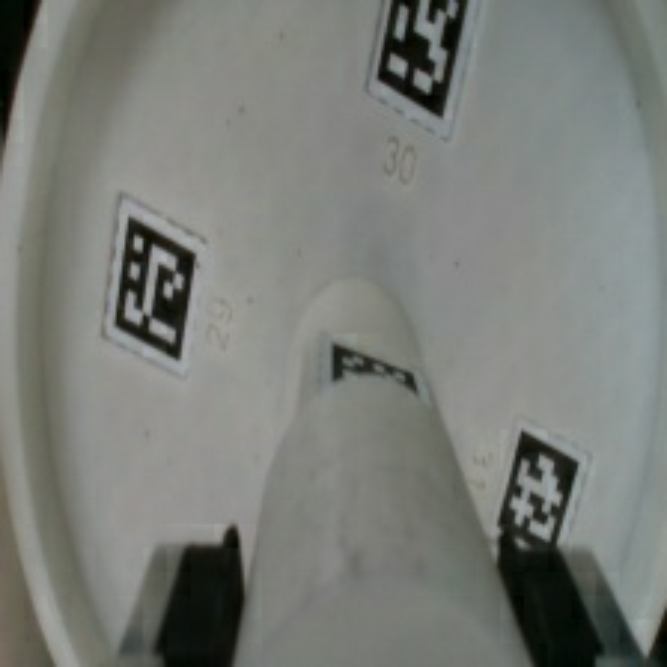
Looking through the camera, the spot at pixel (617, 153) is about 133 mm away.
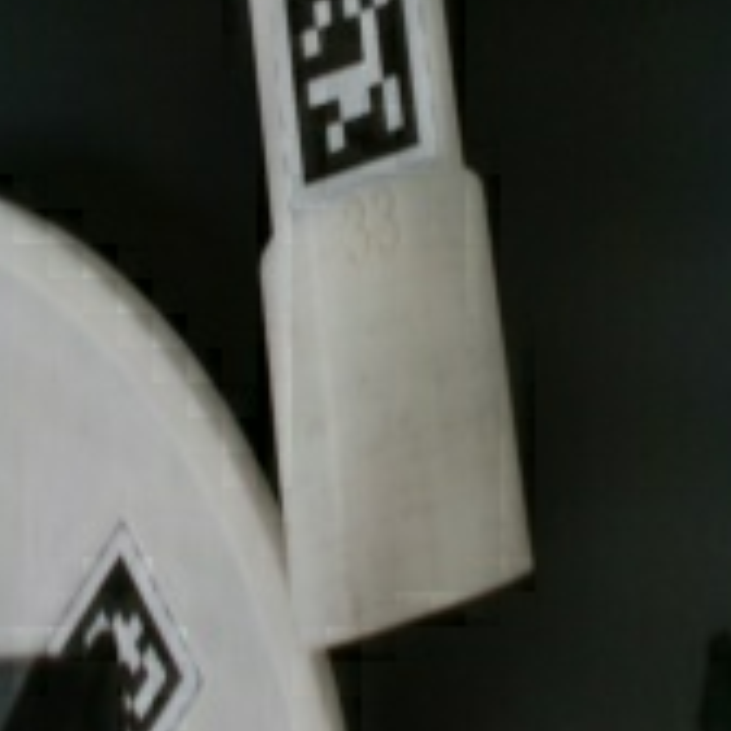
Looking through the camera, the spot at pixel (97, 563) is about 142 mm away.
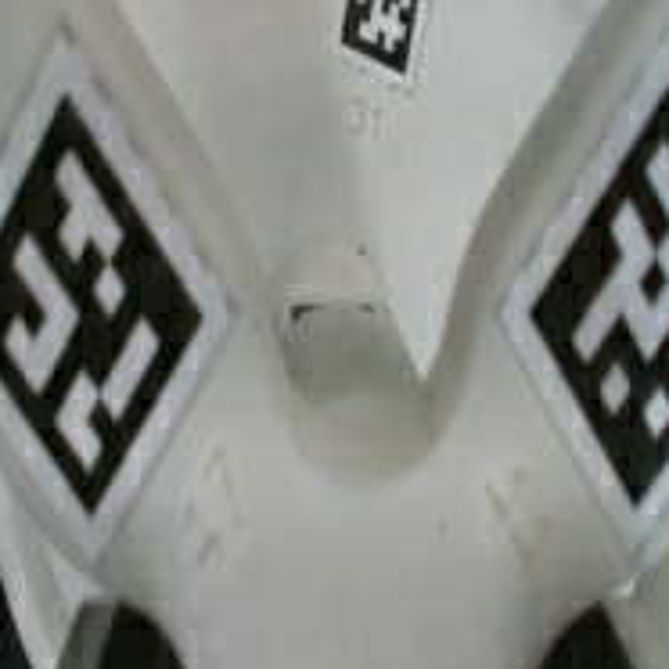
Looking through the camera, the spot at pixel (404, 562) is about 69 mm away.
